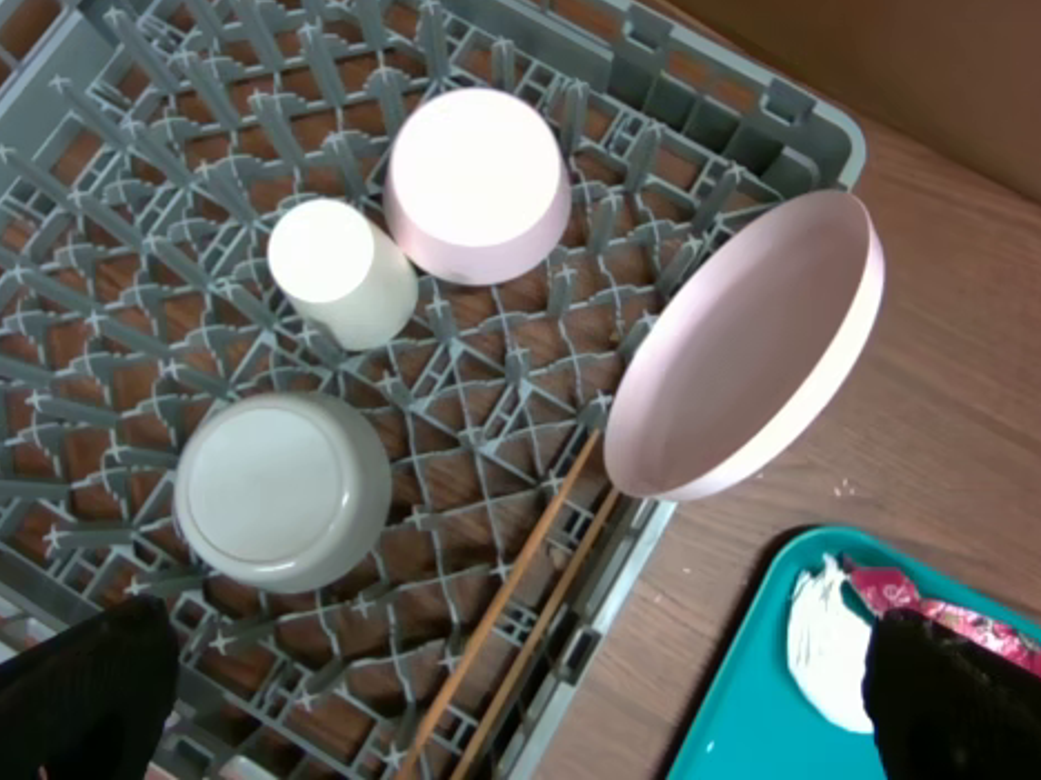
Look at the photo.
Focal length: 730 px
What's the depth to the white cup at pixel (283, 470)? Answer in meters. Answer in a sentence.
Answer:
From where the picture was taken, the white cup at pixel (283, 470) is about 0.377 m away.
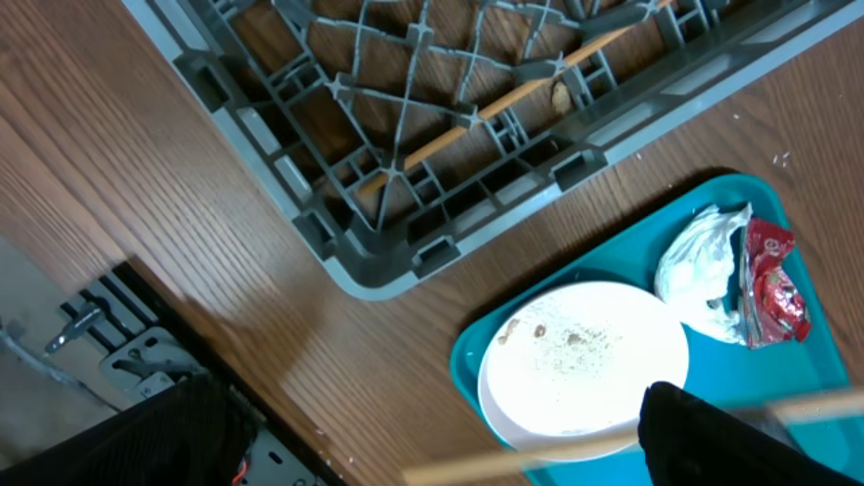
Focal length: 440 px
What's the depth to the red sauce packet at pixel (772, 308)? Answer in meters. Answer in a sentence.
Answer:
From where the picture was taken, the red sauce packet at pixel (772, 308) is about 0.374 m away.
